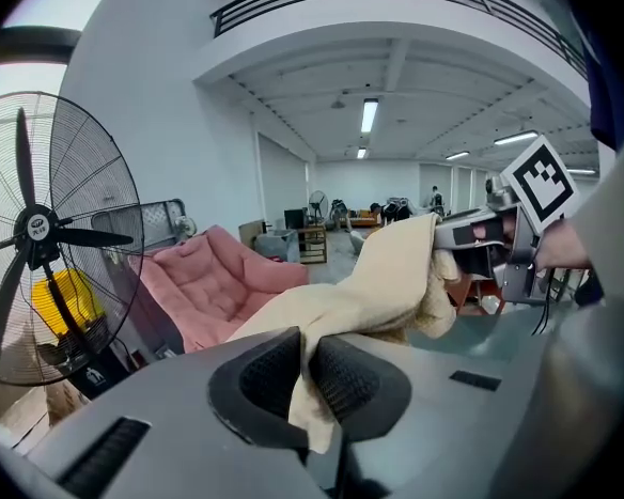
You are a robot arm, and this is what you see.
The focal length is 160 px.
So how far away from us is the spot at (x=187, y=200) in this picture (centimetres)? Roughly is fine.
About 123 centimetres from the camera.
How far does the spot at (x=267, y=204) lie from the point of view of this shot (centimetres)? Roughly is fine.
It's about 298 centimetres away.
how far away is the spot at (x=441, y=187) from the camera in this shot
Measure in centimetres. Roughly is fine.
I'd say 483 centimetres.
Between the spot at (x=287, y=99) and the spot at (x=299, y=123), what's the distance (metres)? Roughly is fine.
About 1.02 metres, straight-line.
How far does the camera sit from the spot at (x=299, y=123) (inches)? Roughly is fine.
Somewhere near 119 inches.
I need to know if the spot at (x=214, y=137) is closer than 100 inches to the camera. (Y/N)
Y
